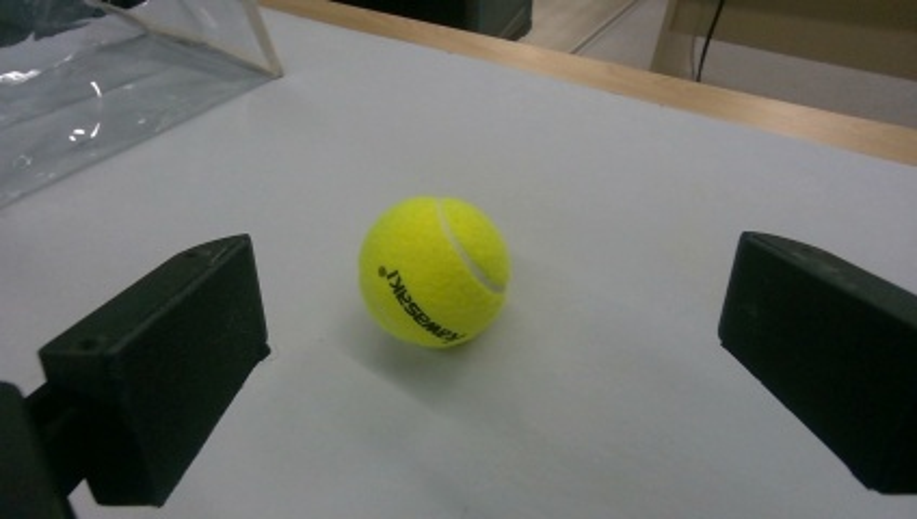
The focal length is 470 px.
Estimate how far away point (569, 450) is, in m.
0.187
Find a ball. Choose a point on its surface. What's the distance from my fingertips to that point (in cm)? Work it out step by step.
Where the fingertips would meet: pixel (494, 286), depth ≈ 11.2 cm
Ball: pixel (433, 269), depth ≈ 18.0 cm
Forward = object depth - fingertip depth = 18.0 - 11.2 = 6.8 cm
Right of the fingertips ≈ -1.8 cm
Down from the fingertips ≈ -0.3 cm
Distance = sqrt(forward^2 + right^2 + down^2) = sqrt(6.8^2 + (-1.8)^2 + (-0.3)^2) = 7.0 cm
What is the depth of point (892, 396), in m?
0.062
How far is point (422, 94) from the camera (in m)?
0.394
